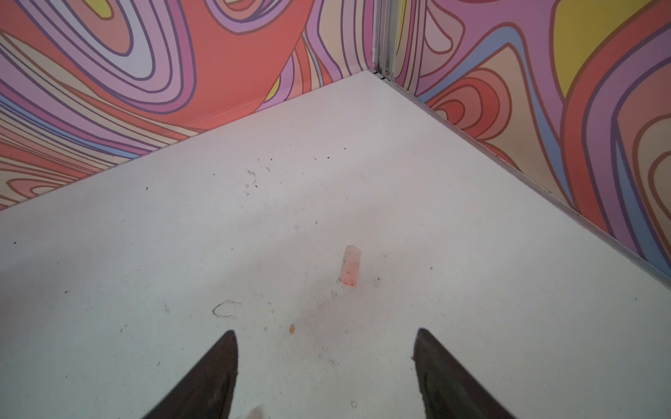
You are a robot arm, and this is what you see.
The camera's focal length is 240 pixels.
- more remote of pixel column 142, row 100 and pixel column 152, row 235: pixel column 142, row 100
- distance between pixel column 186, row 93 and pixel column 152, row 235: 258mm
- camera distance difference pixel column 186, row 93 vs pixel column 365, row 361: 225mm
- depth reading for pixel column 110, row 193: 381mm
